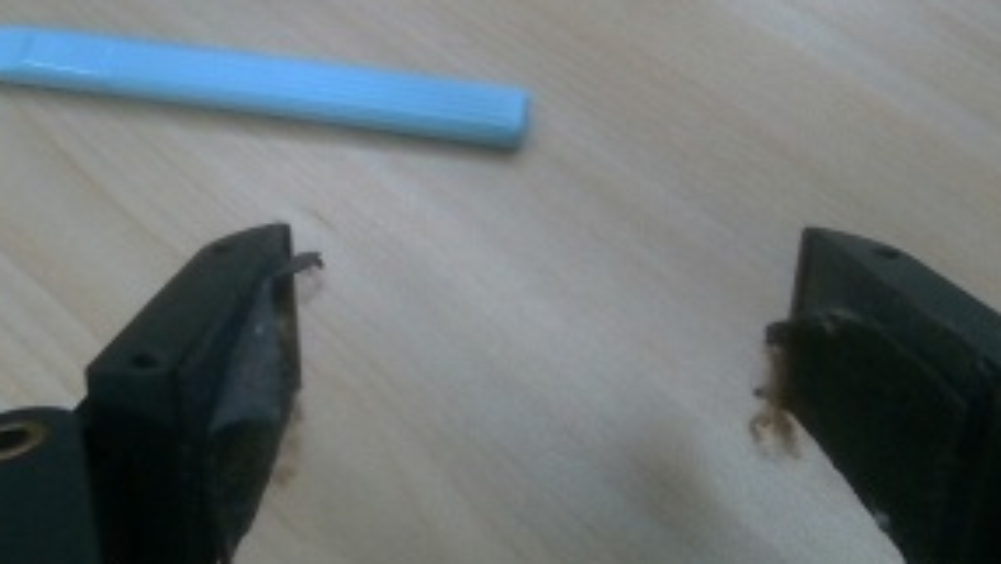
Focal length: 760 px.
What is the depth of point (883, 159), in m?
0.16
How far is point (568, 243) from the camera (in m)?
0.15
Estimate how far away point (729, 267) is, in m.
0.14
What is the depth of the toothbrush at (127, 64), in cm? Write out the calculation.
True size ≈ 1.2 cm
Opposite edges: (123, 96), (131, 41)
Size in pixels = √((131 - 123)² + (96 - 41)²) = 56 px
Distance = focal length × true size / size in pixels = 760 × 1.2 / 56 = 16.3 cm
